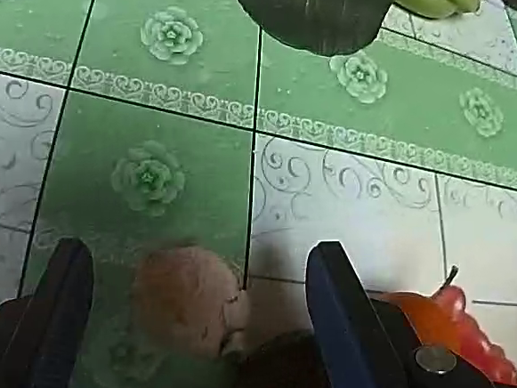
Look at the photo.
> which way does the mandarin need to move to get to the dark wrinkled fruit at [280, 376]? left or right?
left
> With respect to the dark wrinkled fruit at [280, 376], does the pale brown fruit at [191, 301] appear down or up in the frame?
up
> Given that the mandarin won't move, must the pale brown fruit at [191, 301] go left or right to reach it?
right
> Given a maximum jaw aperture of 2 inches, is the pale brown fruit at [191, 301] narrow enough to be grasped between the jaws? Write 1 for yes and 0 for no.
1
